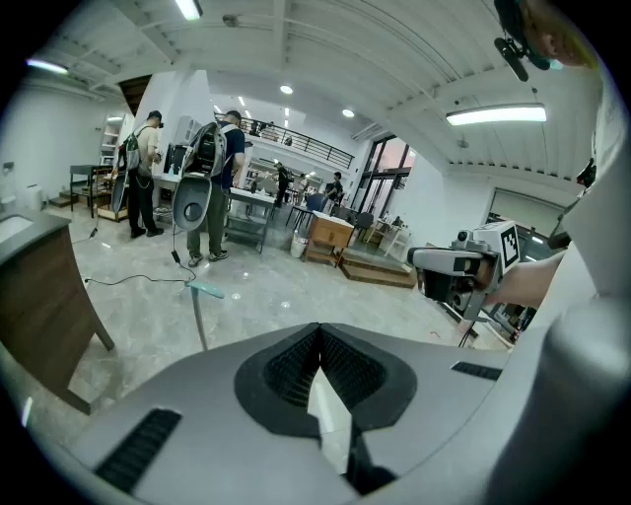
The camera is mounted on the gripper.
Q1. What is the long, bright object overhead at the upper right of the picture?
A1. A ceiling light

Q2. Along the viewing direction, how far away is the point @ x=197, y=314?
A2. About 0.36m

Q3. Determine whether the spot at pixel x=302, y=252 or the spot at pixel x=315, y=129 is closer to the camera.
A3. The spot at pixel x=302, y=252

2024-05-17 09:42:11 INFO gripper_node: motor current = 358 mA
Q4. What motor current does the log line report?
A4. The log line reports a motor current of 358 mA.

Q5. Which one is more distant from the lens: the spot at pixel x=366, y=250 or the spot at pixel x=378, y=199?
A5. The spot at pixel x=378, y=199

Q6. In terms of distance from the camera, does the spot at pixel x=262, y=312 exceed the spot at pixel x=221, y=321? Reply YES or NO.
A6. YES

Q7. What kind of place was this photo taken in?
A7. It is a bright indoor workspace with white walls and a shiny, light-coloured floor.

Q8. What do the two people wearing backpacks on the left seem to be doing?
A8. Standing and working at a table

